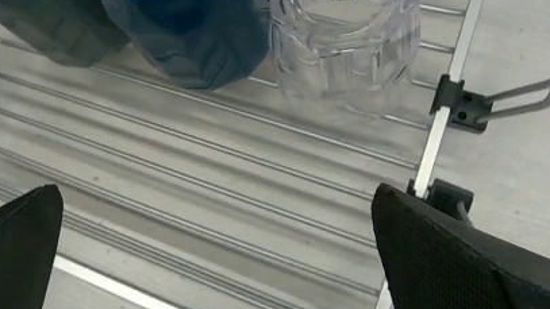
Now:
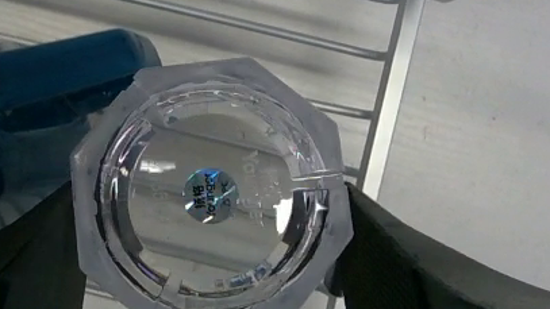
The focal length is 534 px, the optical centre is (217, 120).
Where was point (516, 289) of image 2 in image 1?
on the gripper
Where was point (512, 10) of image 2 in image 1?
out of view
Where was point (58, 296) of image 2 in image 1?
on the gripper
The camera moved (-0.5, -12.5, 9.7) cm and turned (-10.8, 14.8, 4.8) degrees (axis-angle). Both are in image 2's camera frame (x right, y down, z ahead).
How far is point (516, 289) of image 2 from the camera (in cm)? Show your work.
Same point in image 1: it moves with the camera, so can't triangulate
Depth by eye ≈ 7.5 cm
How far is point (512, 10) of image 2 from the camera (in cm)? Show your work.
Same point in image 1: out of view, so can't triangulate
Depth by eye ≈ 26.0 cm
